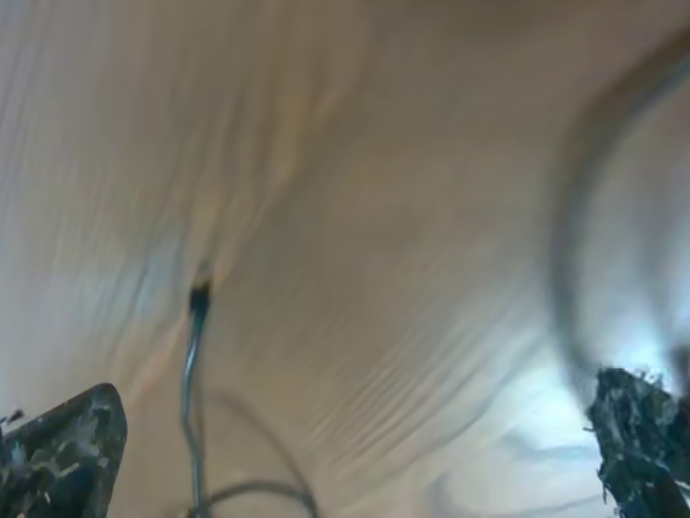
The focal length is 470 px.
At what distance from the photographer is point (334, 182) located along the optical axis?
247mm

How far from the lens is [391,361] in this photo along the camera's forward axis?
26.8 centimetres

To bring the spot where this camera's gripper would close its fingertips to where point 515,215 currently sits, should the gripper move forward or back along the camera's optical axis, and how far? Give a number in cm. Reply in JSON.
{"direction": "forward", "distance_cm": 11.8}

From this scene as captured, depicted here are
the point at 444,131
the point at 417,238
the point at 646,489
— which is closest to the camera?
the point at 646,489

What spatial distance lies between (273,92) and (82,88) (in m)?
0.151

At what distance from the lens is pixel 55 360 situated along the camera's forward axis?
0.434m

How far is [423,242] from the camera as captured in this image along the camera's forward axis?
0.236 metres

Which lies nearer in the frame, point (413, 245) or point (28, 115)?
point (413, 245)

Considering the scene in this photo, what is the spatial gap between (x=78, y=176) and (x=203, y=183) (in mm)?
118

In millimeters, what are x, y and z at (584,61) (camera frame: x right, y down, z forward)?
(95, -78, 182)

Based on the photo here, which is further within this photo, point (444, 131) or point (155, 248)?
point (155, 248)

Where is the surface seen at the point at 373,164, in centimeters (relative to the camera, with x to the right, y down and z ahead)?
(1.4, -4.7, 23.5)

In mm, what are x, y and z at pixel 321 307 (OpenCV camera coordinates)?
(-14, 29, 278)

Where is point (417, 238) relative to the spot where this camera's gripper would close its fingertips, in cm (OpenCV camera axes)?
(3.7, -4.5, 14.2)

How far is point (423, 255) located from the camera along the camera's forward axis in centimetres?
23.9

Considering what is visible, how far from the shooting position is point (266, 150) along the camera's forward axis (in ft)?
0.849

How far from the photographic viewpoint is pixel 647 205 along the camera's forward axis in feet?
0.619

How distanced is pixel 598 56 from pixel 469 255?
99mm

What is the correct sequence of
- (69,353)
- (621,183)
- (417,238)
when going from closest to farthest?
(621,183) < (417,238) < (69,353)

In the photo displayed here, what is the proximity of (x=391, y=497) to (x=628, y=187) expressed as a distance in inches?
9.11

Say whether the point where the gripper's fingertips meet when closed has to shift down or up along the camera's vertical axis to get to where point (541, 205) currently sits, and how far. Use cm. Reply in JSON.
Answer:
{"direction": "up", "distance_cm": 5.8}

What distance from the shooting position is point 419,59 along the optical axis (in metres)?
0.209

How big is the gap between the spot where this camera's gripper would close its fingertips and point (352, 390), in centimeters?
19.8

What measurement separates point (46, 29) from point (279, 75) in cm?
18.2

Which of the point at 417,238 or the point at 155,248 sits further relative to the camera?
the point at 155,248

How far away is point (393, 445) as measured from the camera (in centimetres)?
28.8

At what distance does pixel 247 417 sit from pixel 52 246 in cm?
21.3
